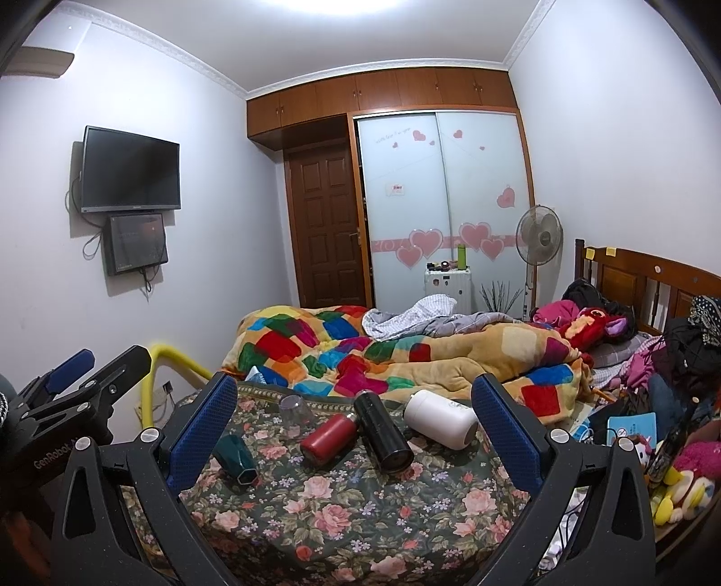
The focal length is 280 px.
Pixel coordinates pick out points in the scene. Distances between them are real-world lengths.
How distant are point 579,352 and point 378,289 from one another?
1.80m

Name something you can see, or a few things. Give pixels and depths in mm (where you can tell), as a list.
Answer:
- dark green cup (235, 459): 403 mm
- white bottle (441, 425): 434 mm
- clear glass cup (295, 416)
- red bottle (328, 440): 453 mm
- black bottle (382, 431): 451 mm
- floral cloth (343, 505): 356 mm

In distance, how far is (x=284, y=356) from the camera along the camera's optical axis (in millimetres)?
969

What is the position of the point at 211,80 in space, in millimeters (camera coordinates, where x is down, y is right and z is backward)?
(-1766, -1139, -1527)

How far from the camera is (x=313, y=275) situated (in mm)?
3143

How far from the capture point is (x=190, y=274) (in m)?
1.60

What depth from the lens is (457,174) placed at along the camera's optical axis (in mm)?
2034

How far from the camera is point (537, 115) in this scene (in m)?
1.44

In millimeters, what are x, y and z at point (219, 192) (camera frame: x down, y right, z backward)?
(-823, -1026, -1892)

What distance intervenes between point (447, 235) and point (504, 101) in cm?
141.7

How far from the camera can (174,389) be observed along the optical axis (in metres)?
1.36

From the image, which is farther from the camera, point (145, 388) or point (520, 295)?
point (520, 295)

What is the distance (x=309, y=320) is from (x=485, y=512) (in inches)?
41.59

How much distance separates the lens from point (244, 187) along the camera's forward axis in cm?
225.7

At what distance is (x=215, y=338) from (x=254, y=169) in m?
1.65

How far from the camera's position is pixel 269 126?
2171mm

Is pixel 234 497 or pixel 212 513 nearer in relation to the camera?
pixel 212 513

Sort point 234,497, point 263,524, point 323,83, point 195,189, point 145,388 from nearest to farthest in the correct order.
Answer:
point 263,524 → point 234,497 → point 145,388 → point 195,189 → point 323,83
